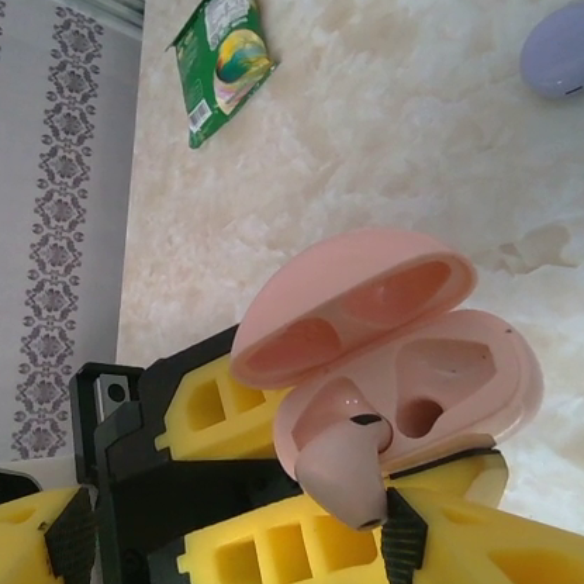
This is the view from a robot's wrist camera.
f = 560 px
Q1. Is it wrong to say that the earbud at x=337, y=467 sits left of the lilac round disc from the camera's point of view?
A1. no

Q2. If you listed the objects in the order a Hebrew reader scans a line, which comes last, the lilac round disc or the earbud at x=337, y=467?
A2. the earbud

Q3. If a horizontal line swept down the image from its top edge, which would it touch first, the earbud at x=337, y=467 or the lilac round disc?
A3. the lilac round disc

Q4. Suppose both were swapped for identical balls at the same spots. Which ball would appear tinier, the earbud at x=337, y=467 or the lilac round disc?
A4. the lilac round disc

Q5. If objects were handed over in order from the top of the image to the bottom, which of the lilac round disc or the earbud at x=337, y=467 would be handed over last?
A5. the earbud

